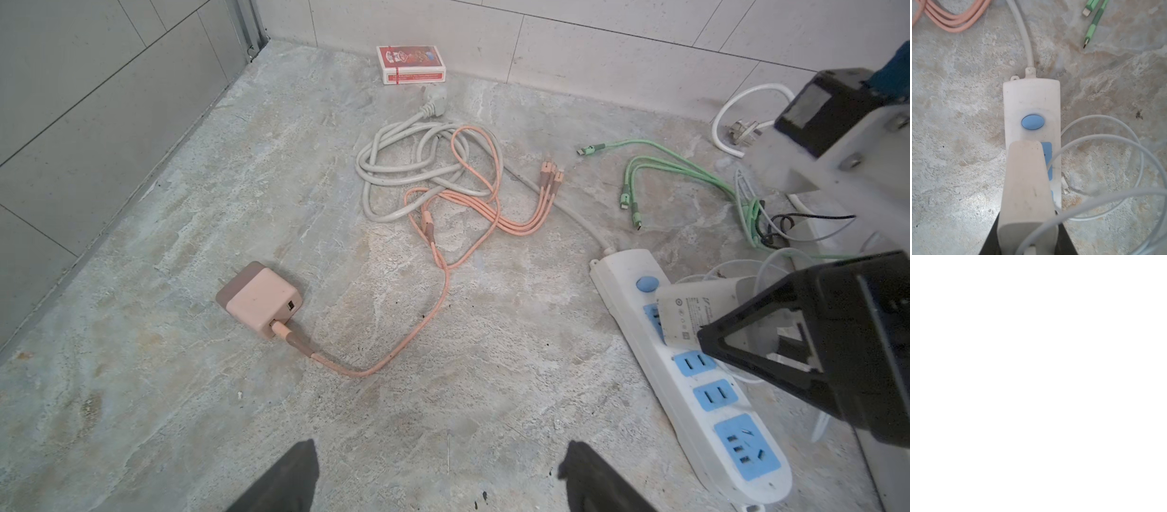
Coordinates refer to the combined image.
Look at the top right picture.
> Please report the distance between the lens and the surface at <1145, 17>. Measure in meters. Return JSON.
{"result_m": 0.166}
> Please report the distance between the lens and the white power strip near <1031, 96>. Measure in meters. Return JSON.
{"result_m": 0.126}
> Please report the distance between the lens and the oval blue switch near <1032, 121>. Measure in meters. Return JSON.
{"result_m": 0.126}
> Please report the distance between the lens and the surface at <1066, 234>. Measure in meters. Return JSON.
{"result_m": 0.069}
